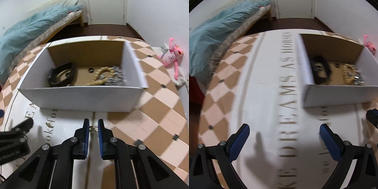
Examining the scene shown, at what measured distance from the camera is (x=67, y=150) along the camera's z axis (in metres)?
0.059

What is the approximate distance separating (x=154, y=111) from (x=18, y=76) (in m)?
0.401

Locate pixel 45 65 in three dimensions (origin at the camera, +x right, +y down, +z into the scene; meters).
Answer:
(-0.107, -0.065, 0.177)

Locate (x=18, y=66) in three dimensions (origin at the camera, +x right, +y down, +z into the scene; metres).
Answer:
(-0.316, -0.122, 0.278)

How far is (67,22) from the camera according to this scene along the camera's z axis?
2.952 feet

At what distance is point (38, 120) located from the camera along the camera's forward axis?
151 mm

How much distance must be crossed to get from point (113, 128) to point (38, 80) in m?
0.163

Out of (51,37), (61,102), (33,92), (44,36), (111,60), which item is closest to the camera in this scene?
(33,92)

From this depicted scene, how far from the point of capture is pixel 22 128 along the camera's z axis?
3.52 inches

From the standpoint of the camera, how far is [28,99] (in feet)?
0.433

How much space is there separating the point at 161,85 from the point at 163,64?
0.094m

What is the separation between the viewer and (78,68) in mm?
213

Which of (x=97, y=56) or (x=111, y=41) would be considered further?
(x=97, y=56)

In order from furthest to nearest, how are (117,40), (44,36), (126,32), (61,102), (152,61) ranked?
(126,32) → (44,36) → (152,61) → (117,40) → (61,102)

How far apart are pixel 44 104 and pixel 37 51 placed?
1.042 ft

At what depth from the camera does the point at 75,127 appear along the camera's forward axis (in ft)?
0.466

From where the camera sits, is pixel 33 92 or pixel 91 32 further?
pixel 91 32

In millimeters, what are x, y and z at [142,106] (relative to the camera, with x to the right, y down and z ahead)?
(87, 22, 152)

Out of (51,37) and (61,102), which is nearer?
(61,102)

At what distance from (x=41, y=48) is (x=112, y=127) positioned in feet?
1.336

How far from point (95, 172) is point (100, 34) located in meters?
1.678

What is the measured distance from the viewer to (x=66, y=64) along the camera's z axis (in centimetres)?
20.1

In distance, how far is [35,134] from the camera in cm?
13.5
